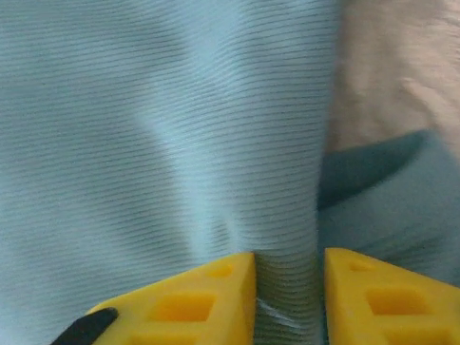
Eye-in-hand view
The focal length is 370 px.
For alignment with the teal cloth at pixel (159, 34), how should the TCP move sideways and vertically in the tool frame? Give it in cm. Roughly is fine. Leave out the unit. Positive means right and up. -> (-5, 5)
Robot, how far forward along the tool axis is the teal cloth at pixel (159, 34) from your fingertips? Give it in cm. Roughly is fine. Leave out the unit. -> 6
